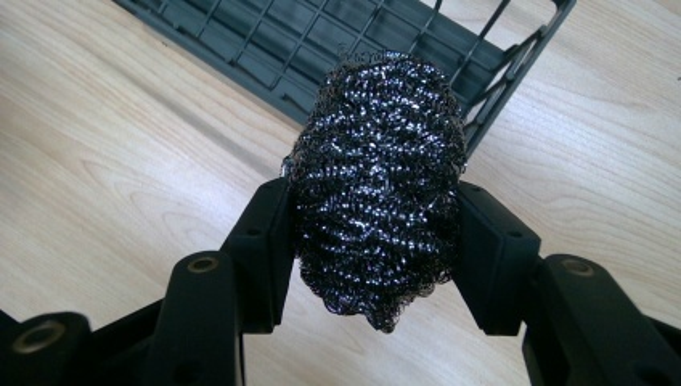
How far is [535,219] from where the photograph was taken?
0.737ft

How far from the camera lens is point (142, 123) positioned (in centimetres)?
25.6

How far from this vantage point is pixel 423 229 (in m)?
0.07

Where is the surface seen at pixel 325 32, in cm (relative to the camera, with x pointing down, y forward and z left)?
(-9.6, 20.9, 0.9)

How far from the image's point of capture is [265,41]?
0.709ft

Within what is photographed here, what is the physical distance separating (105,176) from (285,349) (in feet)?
0.61

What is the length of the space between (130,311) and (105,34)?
0.681 ft

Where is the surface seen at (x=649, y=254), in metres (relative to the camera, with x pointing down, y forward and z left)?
(0.039, 0.217, -0.194)

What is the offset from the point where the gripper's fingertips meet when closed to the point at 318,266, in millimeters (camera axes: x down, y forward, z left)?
(9, -37, 13)

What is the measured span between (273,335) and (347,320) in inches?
2.16

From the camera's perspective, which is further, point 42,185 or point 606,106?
point 42,185

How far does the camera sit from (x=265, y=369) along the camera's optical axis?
25.1 centimetres

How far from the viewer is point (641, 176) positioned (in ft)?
0.71

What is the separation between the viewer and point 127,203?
26.0 cm

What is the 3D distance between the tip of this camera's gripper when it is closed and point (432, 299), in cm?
14.9

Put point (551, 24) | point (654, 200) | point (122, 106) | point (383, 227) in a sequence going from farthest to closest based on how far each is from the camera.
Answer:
point (122, 106), point (654, 200), point (551, 24), point (383, 227)

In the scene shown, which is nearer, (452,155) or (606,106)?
(452,155)

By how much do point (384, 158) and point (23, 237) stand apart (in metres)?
0.33

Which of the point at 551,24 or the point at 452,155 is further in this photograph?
the point at 551,24

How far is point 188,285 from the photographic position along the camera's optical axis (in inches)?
2.32

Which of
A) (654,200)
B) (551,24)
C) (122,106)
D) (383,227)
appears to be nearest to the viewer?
(383,227)

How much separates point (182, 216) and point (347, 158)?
0.716ft

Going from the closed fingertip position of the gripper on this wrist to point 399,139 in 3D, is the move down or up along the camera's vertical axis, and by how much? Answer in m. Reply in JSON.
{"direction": "up", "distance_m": 0.018}

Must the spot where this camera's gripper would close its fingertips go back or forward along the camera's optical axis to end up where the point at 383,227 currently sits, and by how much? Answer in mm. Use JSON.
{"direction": "back", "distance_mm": 42}

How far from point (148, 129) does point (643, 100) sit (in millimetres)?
331

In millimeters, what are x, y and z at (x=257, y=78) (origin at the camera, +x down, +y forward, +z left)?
(-75, 228, 54)

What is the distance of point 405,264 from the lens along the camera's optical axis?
71mm
